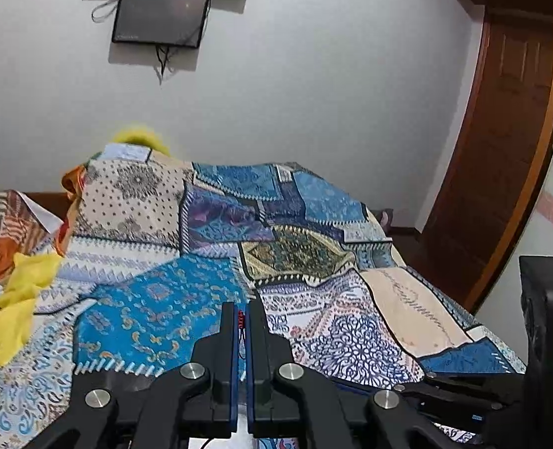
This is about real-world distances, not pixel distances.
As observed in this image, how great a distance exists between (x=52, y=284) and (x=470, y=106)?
2.49 m

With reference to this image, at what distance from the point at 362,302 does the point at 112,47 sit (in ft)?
4.63

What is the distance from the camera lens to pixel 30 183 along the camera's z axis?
1.19 metres

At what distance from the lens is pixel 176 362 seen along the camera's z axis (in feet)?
0.94

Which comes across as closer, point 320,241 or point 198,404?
point 198,404

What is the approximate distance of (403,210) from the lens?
222.3 centimetres

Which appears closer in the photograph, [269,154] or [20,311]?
[20,311]

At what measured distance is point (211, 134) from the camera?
146.1 centimetres

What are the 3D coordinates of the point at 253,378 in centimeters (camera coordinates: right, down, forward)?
(-0.6, 4.4, 7.9)

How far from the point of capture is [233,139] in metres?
1.52

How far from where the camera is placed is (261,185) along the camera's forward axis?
2.927 feet

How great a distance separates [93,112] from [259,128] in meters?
0.84

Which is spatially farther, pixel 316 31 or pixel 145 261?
pixel 316 31

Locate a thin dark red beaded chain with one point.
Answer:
(241, 321)

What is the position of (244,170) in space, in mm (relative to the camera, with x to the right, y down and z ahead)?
(-97, -165, 927)

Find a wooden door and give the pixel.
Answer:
[501, 152]

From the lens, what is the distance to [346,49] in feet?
4.78

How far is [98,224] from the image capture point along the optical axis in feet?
1.74

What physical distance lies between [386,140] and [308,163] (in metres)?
0.57
